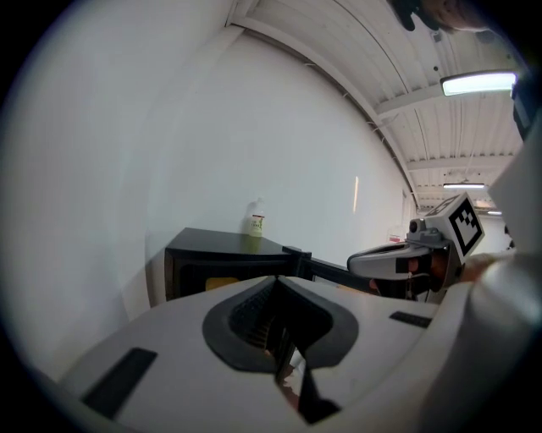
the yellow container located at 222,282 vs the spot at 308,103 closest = the yellow container located at 222,282
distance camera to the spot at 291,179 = 780 millimeters
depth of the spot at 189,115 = 468 millimeters
